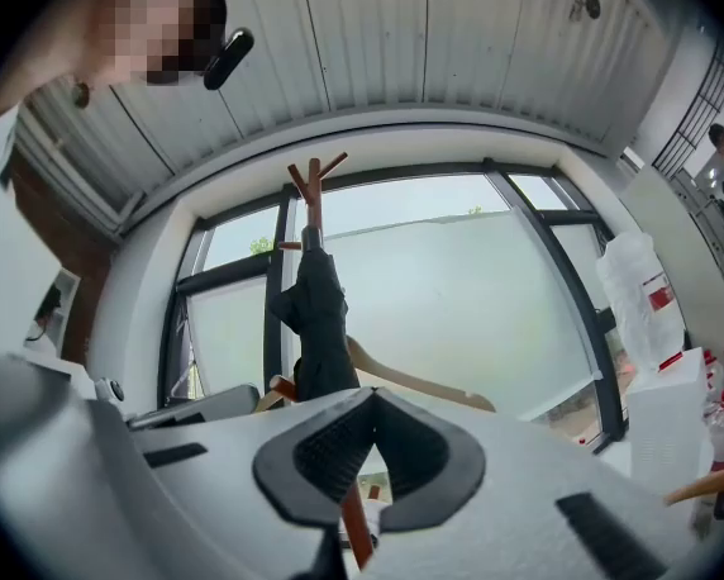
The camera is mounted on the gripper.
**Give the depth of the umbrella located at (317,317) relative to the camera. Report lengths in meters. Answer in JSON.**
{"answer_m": 0.220}

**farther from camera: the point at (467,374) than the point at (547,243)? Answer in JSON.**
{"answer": false}

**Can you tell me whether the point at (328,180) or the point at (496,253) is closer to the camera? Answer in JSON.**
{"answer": "point at (496,253)"}

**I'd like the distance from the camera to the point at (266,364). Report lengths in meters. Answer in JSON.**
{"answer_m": 0.803}

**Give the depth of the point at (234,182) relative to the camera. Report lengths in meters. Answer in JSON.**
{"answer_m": 1.256}

